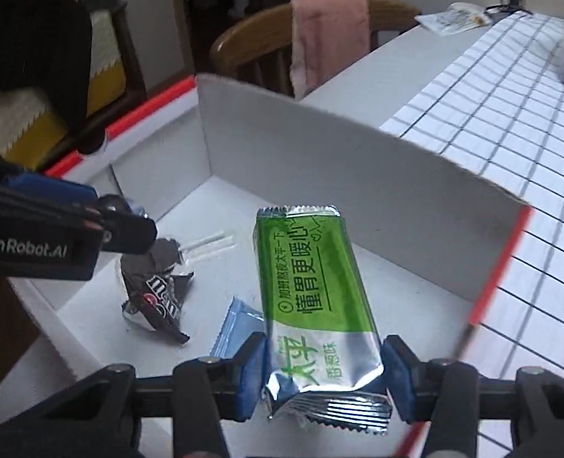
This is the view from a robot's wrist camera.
Distance of the spot at (407, 179) relative to the blue packet at (238, 326) (cm)? No need to be exact.
=> Approximately 14 cm.
Which is the far one, the green snack bar or the spot at (521, 149)?
=> The spot at (521, 149).
is the dark candy wrapper closer than 62 cm to the camera
=> Yep.
